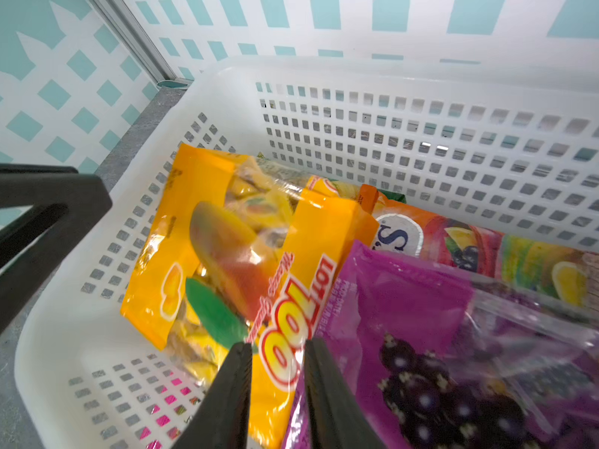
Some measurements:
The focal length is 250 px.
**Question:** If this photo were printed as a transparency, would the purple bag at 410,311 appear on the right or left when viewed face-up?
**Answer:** right

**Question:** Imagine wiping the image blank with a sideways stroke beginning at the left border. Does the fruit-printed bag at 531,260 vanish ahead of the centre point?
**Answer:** no

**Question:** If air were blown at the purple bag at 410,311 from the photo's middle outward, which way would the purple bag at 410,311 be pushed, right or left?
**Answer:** right

